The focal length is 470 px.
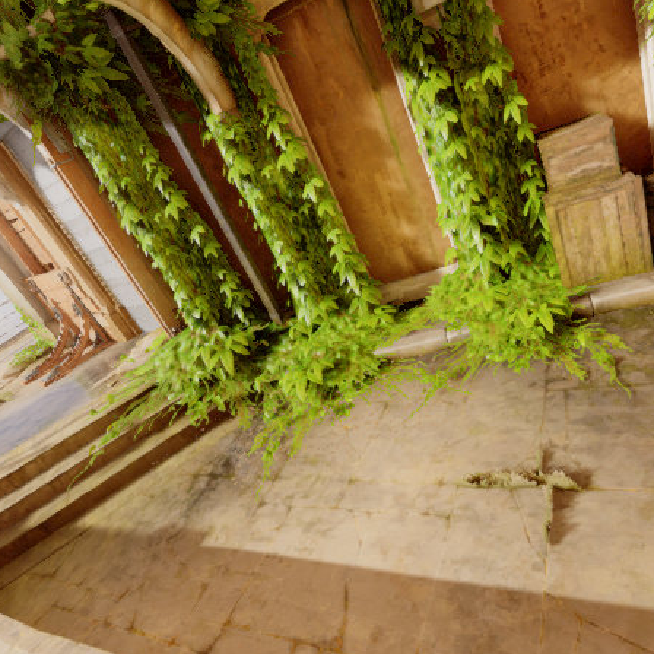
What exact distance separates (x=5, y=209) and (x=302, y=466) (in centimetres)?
812

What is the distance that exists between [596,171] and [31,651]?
5.46 m

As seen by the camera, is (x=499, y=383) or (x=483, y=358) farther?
(x=483, y=358)

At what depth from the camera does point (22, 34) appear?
5228mm

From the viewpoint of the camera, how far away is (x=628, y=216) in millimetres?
4266

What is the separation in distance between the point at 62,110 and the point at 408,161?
4.10 meters

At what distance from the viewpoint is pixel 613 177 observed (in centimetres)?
434

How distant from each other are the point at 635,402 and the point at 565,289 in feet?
5.52

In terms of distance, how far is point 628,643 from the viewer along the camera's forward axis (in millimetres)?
2171

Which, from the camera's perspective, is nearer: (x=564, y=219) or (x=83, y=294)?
(x=564, y=219)

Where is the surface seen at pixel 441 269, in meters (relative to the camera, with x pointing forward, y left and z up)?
(5.91, -1.50, 0.74)

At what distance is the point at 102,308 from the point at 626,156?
846 cm

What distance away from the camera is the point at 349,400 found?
5.08 metres

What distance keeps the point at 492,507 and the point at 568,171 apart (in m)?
3.32

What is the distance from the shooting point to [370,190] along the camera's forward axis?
5696 mm

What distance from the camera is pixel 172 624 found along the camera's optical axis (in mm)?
3587

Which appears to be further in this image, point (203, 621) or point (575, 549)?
point (203, 621)

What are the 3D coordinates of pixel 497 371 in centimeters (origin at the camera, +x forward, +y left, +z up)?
(441, -167, -44)

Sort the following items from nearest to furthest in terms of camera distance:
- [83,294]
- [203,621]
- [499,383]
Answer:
[203,621], [499,383], [83,294]

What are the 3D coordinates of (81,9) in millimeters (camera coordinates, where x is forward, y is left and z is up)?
(5153, 2526, 3298)

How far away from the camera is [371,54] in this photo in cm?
495

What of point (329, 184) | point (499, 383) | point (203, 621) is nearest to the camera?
point (203, 621)

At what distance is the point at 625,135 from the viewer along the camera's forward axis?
4625mm
